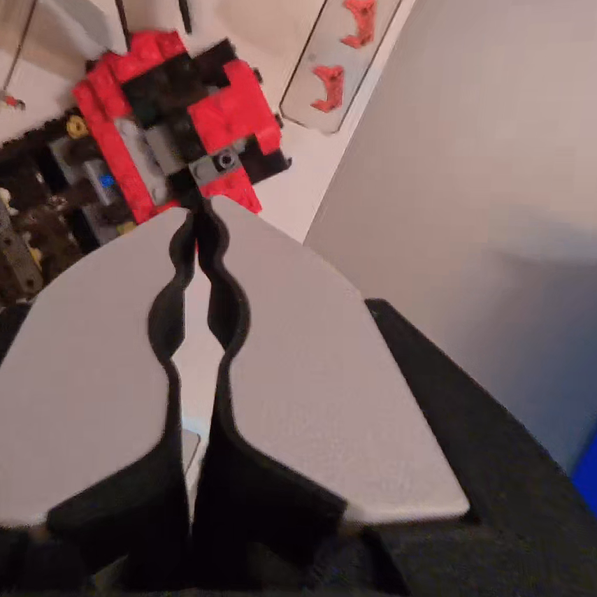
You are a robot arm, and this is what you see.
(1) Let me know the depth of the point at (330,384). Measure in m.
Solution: Looks like 0.08 meters.
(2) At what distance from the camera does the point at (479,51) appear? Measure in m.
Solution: Its depth is about 0.21 meters.
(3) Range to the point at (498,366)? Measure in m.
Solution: The depth is 0.24 meters.
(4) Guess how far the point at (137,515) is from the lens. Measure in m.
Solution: The camera is 0.07 meters from the point at (137,515).
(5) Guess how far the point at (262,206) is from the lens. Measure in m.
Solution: Somewhere near 0.21 meters.
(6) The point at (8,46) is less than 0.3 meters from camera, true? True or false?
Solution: True.
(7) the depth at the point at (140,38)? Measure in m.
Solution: 0.16 meters, roughly.
